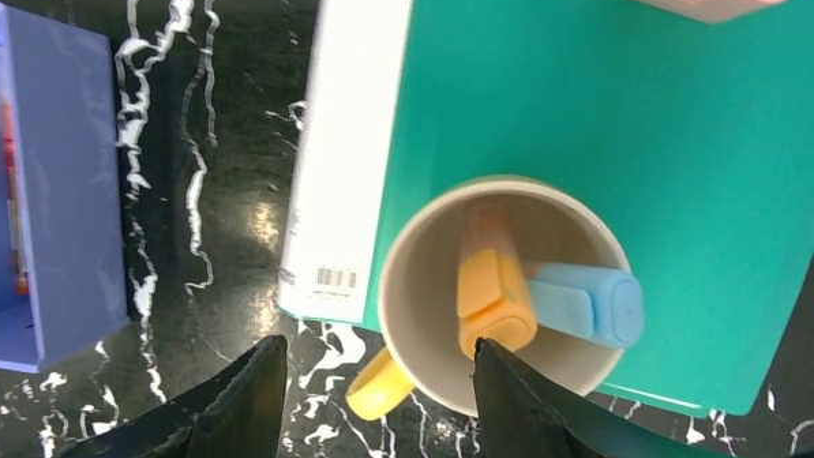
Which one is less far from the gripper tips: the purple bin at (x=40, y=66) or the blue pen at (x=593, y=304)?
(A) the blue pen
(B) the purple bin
A
